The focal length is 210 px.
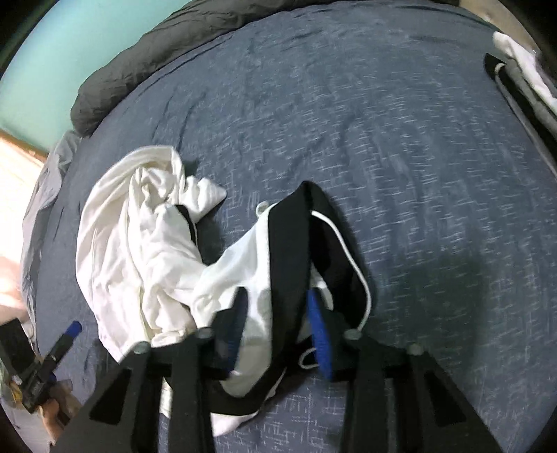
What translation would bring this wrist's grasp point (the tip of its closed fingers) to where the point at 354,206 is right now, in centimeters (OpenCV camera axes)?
(5.5, -6.4, 2.2)

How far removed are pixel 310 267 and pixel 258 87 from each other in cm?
26.7

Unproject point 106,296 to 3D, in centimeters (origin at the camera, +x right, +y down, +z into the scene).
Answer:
(-15.7, 4.8, 14.4)

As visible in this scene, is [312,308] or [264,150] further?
[264,150]

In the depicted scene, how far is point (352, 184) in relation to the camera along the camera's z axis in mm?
157

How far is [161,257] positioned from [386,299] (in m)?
0.15

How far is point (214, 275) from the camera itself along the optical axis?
0.12 meters

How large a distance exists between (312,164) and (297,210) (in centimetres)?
7.1

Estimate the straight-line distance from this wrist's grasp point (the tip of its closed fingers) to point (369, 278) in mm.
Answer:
60

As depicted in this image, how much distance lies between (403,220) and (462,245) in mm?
50

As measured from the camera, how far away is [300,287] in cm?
10.6

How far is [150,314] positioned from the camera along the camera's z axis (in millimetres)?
132

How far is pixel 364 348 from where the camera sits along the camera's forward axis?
0.07 metres

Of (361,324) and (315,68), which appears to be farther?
(315,68)

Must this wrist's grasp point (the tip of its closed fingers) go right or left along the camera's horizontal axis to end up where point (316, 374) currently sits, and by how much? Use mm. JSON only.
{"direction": "right", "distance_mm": 23}

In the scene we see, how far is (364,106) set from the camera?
17.2 centimetres

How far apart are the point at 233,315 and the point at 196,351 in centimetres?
2.4

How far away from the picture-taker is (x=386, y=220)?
0.457ft

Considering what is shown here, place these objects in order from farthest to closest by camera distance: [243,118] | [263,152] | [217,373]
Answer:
[243,118]
[263,152]
[217,373]

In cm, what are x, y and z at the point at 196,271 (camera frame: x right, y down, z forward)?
(-5.4, 1.8, 13.3)

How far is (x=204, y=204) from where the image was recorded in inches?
7.34

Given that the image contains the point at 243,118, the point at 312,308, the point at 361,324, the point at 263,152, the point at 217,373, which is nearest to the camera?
the point at 217,373

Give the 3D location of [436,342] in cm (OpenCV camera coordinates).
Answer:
(10.1, 6.3, 9.9)

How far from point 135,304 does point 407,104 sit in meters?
0.31

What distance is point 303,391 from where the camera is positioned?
12.1cm

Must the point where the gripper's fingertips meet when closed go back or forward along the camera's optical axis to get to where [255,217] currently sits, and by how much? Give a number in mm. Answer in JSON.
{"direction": "forward", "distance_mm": 49}

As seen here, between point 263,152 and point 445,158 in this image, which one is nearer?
point 445,158
